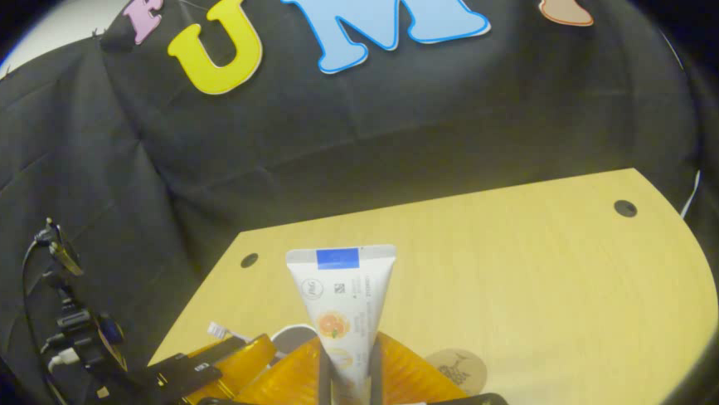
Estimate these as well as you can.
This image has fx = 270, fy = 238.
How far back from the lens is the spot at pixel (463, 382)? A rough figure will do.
23 centimetres
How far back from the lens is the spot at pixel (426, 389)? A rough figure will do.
8 centimetres
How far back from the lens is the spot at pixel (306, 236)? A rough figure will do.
66 centimetres
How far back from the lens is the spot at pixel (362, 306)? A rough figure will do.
10 centimetres
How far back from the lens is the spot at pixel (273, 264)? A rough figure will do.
60 centimetres
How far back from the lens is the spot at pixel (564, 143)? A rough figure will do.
44 centimetres
